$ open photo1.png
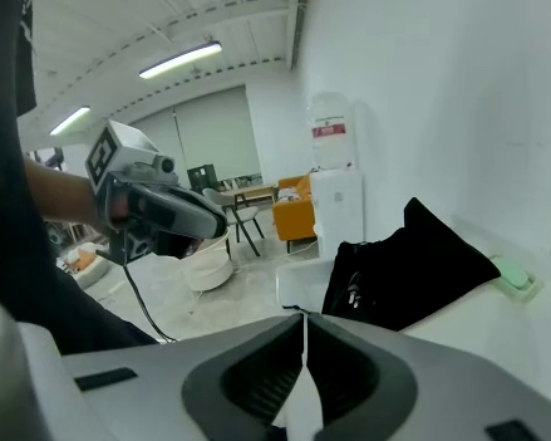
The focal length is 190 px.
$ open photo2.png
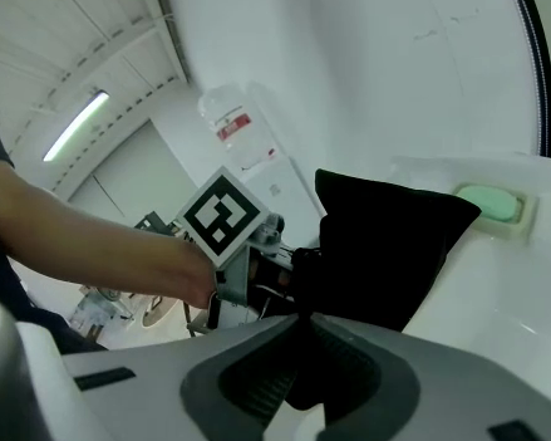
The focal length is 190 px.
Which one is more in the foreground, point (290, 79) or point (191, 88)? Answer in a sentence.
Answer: The nearer one is point (290, 79).
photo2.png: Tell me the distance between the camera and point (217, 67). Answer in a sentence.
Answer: I'd say 1.162 m.
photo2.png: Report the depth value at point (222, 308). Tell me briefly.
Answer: Roughly 0.158 m from the viewpoint.
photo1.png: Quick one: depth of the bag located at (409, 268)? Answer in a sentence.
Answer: The bag located at (409, 268) sits about 0.234 m away.
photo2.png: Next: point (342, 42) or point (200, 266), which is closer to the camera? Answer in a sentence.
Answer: It's point (200, 266).
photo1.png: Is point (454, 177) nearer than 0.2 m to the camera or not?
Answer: no
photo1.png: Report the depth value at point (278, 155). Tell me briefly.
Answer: 3.773 m from the camera.
